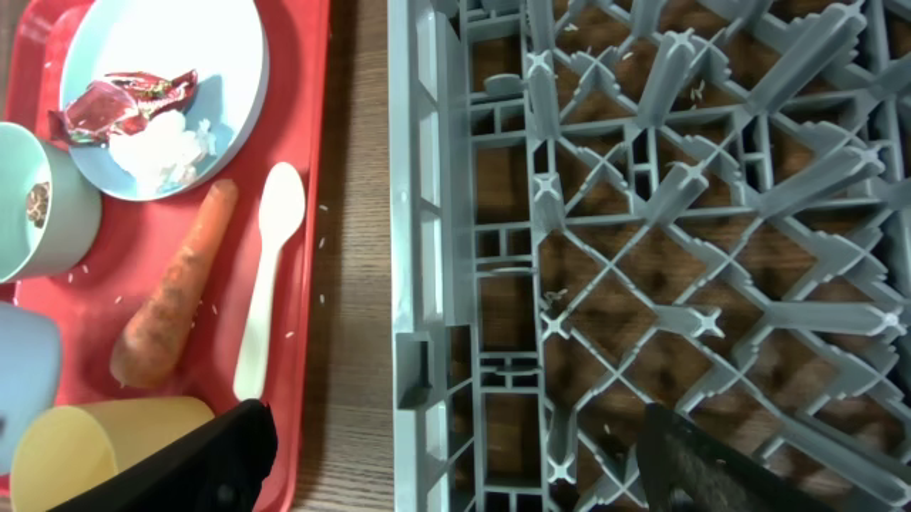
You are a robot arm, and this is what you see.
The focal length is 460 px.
1. Which half of the photo should I crop off to remove the carrot, left or right?
Left.
2. A stop to keep the carrot from being dragged toward the gripper should go on which side of the carrot, right or left, in the camera's view?
Right.
3. To fix the centring error on the yellow cup, should the camera be rotated right or left?
Left.
